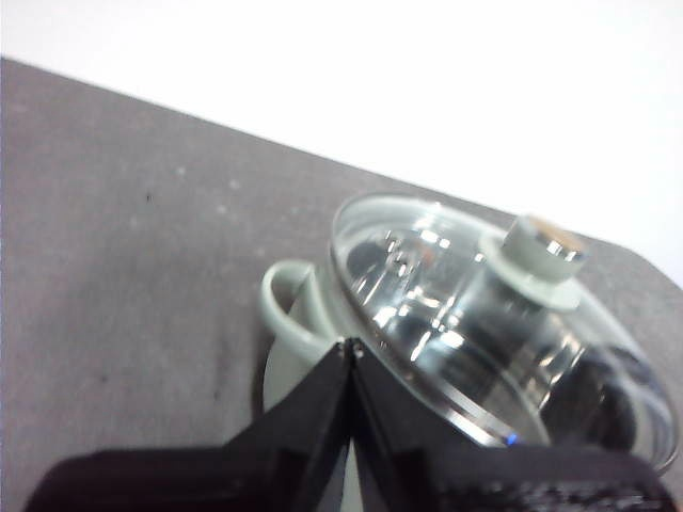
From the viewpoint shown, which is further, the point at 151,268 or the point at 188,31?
the point at 188,31

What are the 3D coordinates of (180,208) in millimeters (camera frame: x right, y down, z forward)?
(-179, -51, 516)

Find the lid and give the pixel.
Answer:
[480,332]

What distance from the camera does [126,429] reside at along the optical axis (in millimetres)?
295

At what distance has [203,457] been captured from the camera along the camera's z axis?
56 millimetres

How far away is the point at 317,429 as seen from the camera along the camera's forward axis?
8.4cm

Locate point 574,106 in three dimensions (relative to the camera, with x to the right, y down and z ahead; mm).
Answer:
(411, -276, 890)

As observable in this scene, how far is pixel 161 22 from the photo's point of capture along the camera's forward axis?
0.652 meters

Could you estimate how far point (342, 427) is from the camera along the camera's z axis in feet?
0.348

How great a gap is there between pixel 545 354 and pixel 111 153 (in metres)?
0.498

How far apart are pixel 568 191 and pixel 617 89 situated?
0.699ft

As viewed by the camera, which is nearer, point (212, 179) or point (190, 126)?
point (212, 179)

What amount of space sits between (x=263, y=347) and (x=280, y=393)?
107 millimetres

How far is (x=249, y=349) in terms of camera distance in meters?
0.389

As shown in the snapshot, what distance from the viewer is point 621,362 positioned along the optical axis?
0.338 m

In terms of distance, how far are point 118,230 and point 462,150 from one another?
635mm

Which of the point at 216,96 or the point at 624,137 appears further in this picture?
the point at 624,137

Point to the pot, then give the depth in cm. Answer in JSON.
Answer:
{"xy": [286, 369], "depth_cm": 29.4}

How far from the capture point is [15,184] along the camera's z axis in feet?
1.450

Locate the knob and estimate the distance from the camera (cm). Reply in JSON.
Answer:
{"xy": [539, 255], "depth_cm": 27.3}
